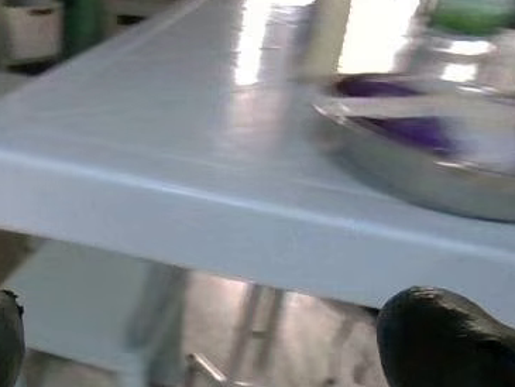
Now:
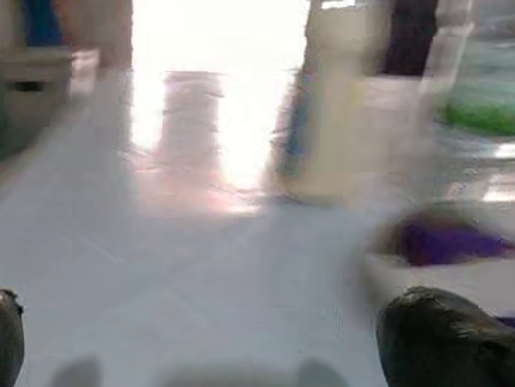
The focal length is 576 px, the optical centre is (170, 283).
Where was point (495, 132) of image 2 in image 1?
[461, 32]
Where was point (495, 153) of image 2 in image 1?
[458, 48]
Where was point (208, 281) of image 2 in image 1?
[209, 111]
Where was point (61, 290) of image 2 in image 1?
[107, 102]
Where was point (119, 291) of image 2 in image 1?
[145, 107]
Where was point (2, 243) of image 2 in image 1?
[74, 79]
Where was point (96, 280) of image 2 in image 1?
[133, 101]
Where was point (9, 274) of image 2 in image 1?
[75, 92]
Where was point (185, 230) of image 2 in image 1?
[208, 88]
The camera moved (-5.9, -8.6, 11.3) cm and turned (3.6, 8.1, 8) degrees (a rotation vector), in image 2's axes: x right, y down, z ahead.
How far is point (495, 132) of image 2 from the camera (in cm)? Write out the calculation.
In image 1: (461, 32)
Lens distortion: small
Without the rotation = (461, 32) rotated by (-3.6, -8.1, -8) degrees = (328, 57)
Shift in x = 328 − 495 = -167 px
Pixels from centre = 328 − 170 = 158 px
Depth = (focal length × move right − pixels from centre × move ahead) / shift = (576 × (-5.9) − 158 × 11.3) / (-167) = (-3398.4 − 1785.4) / (-167) = -5183.8 / (-167) = 31.0 cm
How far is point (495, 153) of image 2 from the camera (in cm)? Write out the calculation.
In image 1: (458, 48)
Lens distortion: small
Without the rotation = (458, 48) rotated by (-3.6, -8.1, -8) degrees = (328, 71)
Shift in x = 328 − 495 = -167 px
Pixels from centre = 328 − 170 = 158 px
Depth = (focal length × move right − pixels from centre × move ahead) / shift = (576 × (-5.9) − 158 × 11.3) / (-167) = (-3398.4 − 1785.4) / (-167) = -5183.8 / (-167) = 31.0 cm
